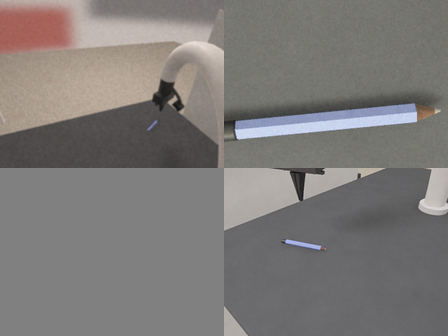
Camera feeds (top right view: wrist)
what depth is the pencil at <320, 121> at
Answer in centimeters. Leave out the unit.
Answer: 18.1
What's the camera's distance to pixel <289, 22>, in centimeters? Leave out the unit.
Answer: 17.3
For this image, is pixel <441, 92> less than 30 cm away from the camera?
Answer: yes
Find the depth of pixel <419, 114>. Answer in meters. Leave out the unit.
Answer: 0.184
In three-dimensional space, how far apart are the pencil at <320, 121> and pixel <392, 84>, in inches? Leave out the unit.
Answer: 1.6
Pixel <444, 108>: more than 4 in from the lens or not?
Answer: yes
